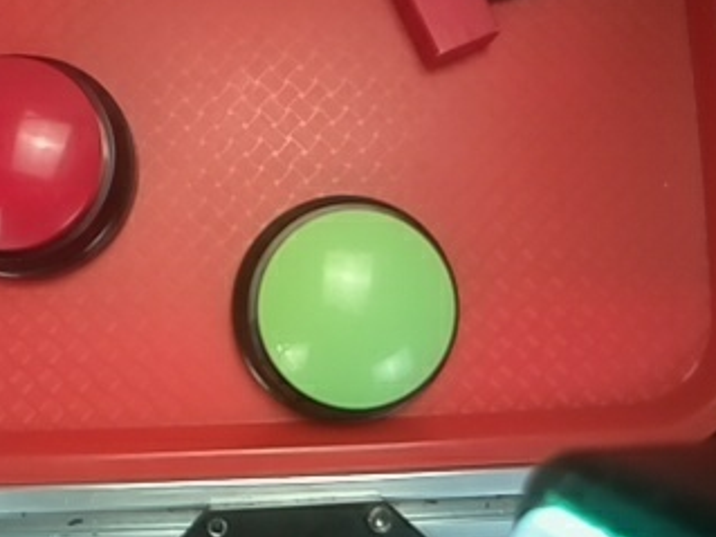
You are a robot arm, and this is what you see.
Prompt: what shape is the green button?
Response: round, like a dome

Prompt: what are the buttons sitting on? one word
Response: tray

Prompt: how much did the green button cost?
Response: can't tell from the photo

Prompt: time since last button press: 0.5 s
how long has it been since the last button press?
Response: 0.5 s

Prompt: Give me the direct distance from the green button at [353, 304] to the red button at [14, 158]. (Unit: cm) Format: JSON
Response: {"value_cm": 13.1}

